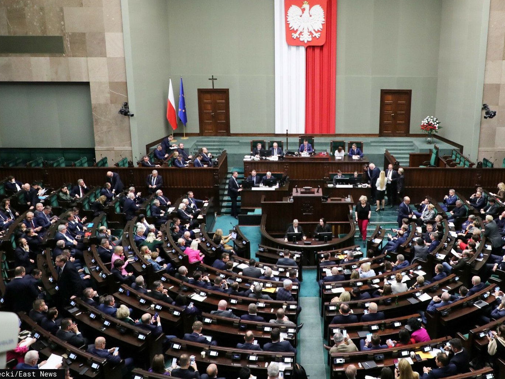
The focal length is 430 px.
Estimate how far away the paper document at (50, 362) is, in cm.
525.8
